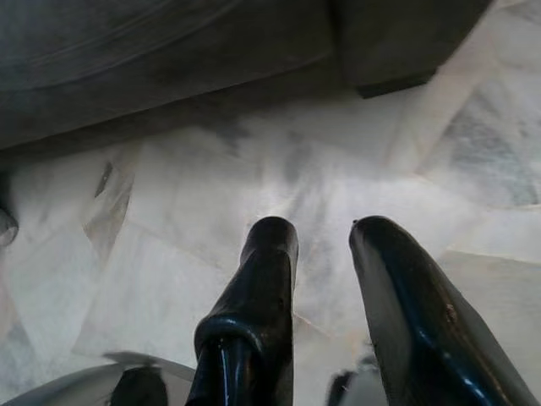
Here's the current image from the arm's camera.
What's the z-distance of the point at (159, 70) from the camera, in centimeters?
Approx. 39.3 cm
What's the z-distance of the point at (459, 90) from the camera, in centimeters?
Approx. 59.5 cm
What's the z-distance of the point at (192, 172) from the camera, in centimeters?
Approx. 77.9 cm
What's the z-distance of the point at (399, 274) from the camera, in centimeters?
Approx. 6.9 cm
